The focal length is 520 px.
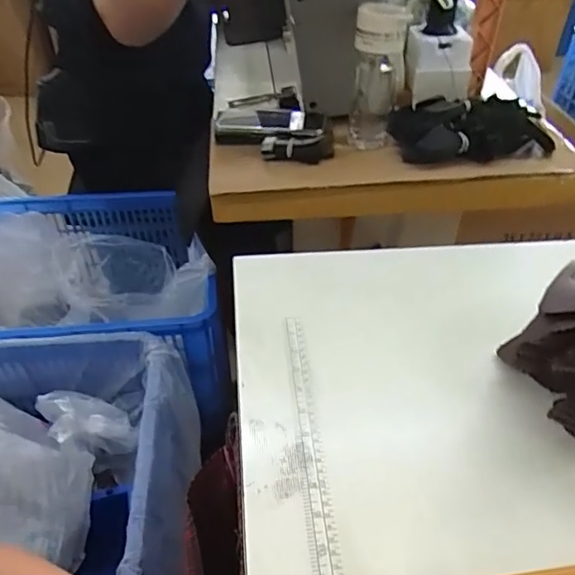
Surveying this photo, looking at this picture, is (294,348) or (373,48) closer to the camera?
(294,348)

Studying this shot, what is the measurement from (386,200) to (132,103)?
0.61 meters

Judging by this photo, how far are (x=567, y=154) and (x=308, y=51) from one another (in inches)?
16.68

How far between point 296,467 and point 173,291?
553 mm

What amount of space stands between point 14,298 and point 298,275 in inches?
26.06

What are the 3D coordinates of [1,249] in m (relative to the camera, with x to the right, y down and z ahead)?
(-0.538, -0.062, 1.016)

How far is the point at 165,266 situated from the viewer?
927mm

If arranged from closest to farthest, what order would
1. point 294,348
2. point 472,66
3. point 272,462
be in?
point 272,462, point 294,348, point 472,66

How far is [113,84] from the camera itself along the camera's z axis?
1084 mm

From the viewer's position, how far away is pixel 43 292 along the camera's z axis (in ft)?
3.32

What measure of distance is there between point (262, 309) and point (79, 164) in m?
0.75

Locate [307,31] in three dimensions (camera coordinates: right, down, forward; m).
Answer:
(0.030, -0.364, 0.830)

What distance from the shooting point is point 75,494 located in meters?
0.61

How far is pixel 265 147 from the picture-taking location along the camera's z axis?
2.525ft

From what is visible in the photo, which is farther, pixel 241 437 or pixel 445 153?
pixel 445 153

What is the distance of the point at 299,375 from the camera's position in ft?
1.60

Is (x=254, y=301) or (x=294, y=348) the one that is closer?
(x=294, y=348)

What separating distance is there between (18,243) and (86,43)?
38.4 cm

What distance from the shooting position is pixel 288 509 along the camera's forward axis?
0.38m

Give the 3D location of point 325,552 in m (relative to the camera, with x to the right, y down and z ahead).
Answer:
(0.028, 0.196, 0.357)

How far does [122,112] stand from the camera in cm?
112.5

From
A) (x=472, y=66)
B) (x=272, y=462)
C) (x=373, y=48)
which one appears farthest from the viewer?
(x=472, y=66)

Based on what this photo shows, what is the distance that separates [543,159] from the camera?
0.78m
